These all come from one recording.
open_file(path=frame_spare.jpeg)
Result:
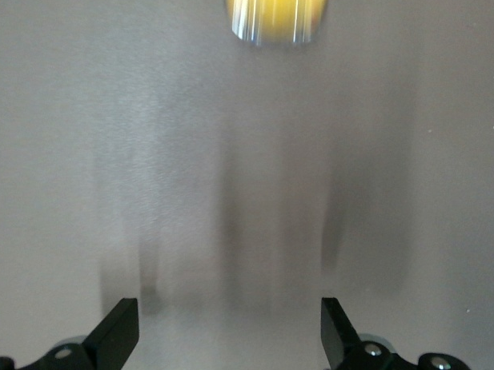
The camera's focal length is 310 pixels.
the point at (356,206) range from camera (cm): 16
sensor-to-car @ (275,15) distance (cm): 15
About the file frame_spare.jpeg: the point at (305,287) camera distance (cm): 16
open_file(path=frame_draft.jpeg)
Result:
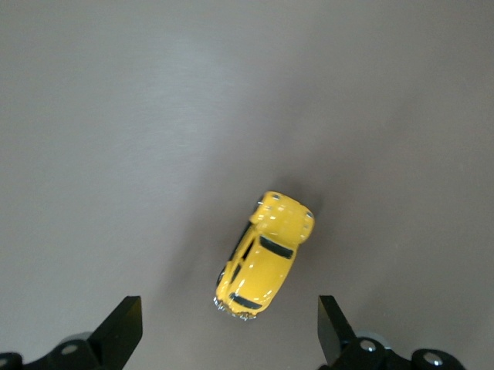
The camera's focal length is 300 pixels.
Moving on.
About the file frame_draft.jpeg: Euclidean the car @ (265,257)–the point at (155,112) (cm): 14
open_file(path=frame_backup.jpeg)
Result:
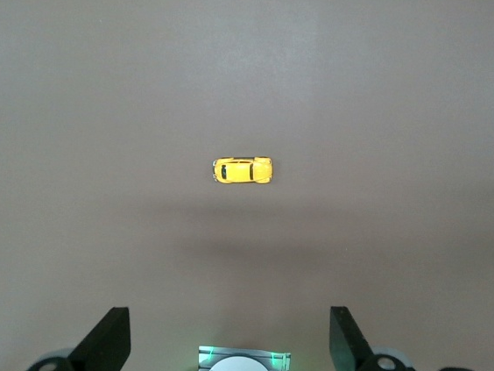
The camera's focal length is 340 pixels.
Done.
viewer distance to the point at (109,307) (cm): 71
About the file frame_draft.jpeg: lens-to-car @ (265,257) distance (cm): 23
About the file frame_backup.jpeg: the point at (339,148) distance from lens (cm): 62
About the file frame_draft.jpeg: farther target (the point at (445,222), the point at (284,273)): point at (445,222)
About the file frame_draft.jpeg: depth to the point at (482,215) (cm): 27
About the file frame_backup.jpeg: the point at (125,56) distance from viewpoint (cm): 61
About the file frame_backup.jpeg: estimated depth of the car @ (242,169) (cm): 61
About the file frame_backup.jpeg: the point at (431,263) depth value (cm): 66
